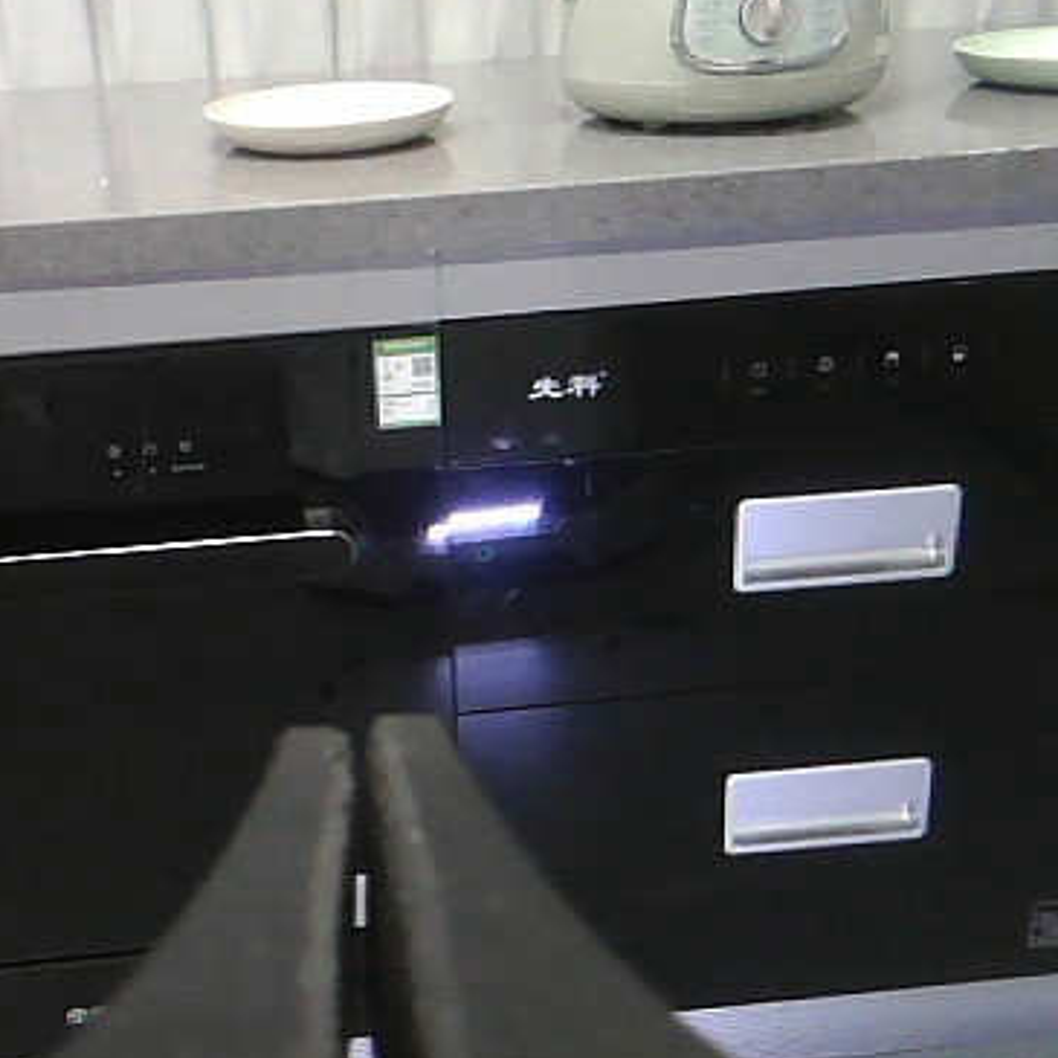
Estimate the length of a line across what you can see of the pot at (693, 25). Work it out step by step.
Real span: about 22.9 cm
Endpoints: (562, 35), (886, 12)
Apparent span = sqrt((886 - 562)^2 + (35 - 12)^2) = 325 px
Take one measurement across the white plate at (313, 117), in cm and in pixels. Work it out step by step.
Real span: about 18.6 cm
Endpoints: (207, 117), (442, 117)
Apparent span = 442 - 207 = 235 px
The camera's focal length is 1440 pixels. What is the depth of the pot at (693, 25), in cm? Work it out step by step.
Depth = focal length * real span / apparent span = 1440 * 22.9 / 325 = 101.5 cm
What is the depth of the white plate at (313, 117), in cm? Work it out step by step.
Depth = focal length * real span / apparent span = 1440 * 18.6 / 235 = 114.0 cm
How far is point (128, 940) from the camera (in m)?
1.143
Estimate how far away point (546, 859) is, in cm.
115.2
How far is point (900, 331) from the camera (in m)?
0.998
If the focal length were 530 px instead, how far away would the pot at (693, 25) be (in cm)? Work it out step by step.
Depth = focal length * real span / apparent span = 530 * 22.9 / 325 = 37.3 cm
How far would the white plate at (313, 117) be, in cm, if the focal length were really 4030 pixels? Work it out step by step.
Depth = focal length * real span / apparent span = 4030 * 18.6 / 235 = 319.0 cm
